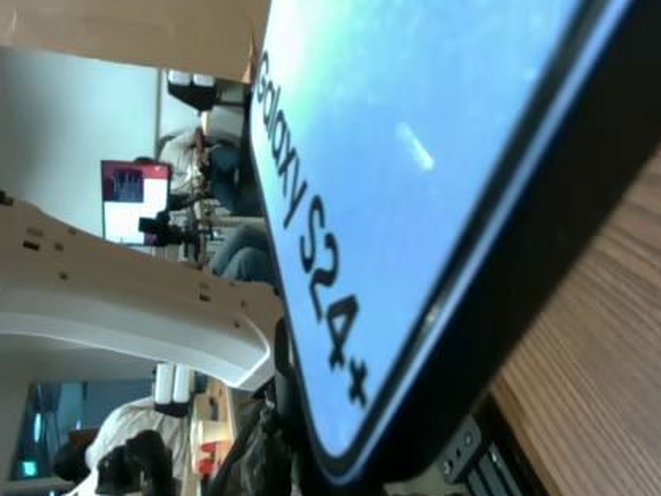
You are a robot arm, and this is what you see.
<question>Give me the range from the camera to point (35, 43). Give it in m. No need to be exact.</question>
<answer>roughly 0.70 metres</answer>
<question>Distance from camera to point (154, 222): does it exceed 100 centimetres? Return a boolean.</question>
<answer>true</answer>
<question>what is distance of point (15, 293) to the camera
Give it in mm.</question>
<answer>roughly 259 millimetres</answer>
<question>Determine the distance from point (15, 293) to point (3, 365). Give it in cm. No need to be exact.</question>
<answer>roughly 441 centimetres</answer>
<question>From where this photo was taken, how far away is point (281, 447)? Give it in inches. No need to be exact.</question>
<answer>roughly 3 inches</answer>
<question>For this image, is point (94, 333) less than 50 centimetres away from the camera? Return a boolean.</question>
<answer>true</answer>
